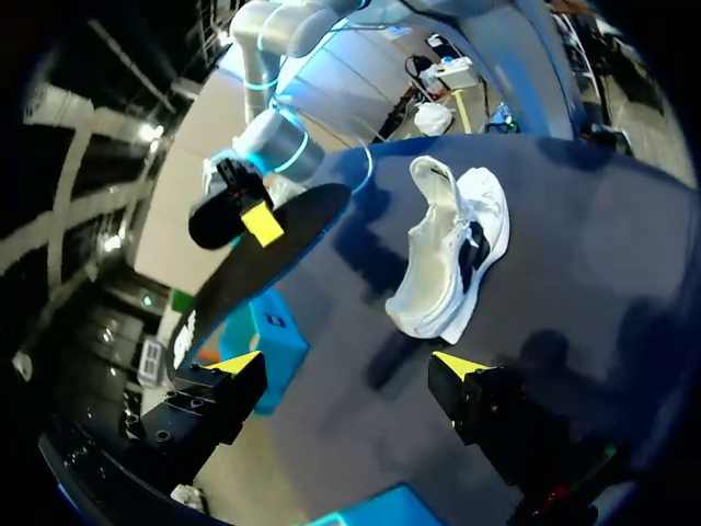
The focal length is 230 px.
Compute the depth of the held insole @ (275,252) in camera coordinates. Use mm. 174 mm
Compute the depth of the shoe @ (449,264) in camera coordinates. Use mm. 256 mm
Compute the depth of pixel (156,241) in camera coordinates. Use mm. 1886 mm
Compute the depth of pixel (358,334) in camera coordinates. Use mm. 460 mm
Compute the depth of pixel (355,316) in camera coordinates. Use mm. 488 mm
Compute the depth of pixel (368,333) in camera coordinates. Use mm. 442 mm
